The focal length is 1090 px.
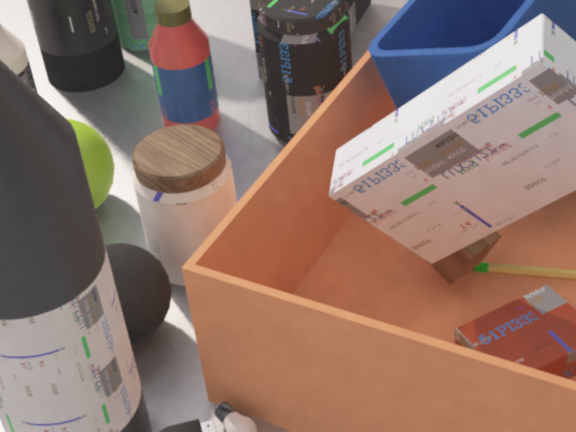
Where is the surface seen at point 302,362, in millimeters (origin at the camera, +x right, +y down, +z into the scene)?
(9, 87, 652)

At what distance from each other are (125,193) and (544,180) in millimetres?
390

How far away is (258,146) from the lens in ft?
3.11

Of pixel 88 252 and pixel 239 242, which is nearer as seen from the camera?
pixel 88 252

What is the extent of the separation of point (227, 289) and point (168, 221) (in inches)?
5.56

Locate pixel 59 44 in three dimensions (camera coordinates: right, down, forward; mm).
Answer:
(-210, -158, 1009)

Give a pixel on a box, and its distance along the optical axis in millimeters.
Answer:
(491, 143), 632 millimeters

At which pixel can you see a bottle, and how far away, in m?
(183, 67), 0.922 m

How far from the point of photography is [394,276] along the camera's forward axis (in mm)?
801

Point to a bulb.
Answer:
(233, 418)

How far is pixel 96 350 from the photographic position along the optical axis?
0.62m

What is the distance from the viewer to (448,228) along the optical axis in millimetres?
700

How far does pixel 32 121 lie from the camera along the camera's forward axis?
0.54 meters

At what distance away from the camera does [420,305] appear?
30.54 inches

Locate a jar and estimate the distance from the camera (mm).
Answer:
[301,58], 876 mm

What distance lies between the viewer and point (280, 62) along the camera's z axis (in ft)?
2.90

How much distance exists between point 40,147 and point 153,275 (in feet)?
0.72

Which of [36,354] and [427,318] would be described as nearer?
[36,354]

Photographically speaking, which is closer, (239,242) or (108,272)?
(108,272)

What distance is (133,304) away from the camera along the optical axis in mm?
732

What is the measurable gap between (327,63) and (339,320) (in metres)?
0.33
